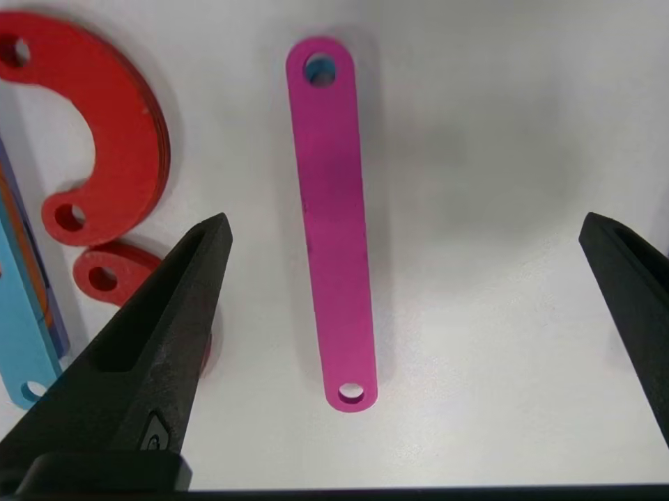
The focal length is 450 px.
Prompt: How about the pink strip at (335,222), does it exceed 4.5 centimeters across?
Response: No.

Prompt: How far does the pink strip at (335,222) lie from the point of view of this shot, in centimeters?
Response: 14.4 centimeters.

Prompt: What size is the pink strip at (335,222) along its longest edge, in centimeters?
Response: 13.0 centimeters.

